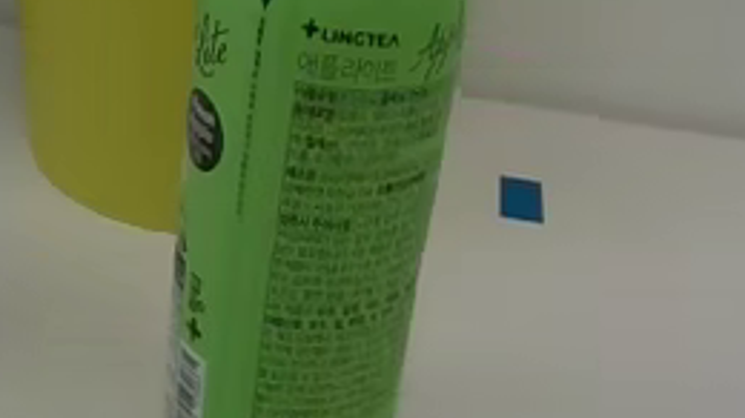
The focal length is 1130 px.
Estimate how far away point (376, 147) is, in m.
0.251
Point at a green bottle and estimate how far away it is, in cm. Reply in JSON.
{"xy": [328, 32], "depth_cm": 23.8}
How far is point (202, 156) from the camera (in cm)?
26.3
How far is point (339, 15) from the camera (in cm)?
23.7
